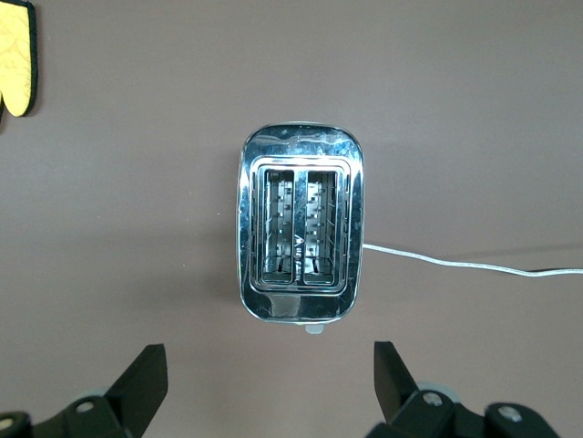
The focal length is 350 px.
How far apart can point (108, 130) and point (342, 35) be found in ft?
1.391

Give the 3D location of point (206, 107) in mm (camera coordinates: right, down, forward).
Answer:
(-147, -191, 592)

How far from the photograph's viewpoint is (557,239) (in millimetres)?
607

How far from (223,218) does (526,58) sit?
1.877 ft

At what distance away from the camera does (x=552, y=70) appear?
57.8 centimetres

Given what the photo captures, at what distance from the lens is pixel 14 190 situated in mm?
611

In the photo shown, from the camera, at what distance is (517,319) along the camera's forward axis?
0.623 meters

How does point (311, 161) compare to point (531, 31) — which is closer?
point (311, 161)

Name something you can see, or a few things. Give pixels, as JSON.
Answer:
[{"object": "white cord", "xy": [455, 262]}]

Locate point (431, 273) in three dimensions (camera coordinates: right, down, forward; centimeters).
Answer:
(24.1, 9.3, 61.6)

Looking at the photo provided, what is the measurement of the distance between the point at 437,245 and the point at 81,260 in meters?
0.628

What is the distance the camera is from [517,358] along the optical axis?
2.068ft

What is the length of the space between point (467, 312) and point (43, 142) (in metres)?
0.799

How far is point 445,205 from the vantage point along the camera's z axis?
603 mm

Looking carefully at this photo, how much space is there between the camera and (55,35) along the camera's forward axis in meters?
0.584

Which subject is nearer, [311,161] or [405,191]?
[311,161]

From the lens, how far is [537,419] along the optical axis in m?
0.095

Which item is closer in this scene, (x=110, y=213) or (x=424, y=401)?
(x=424, y=401)
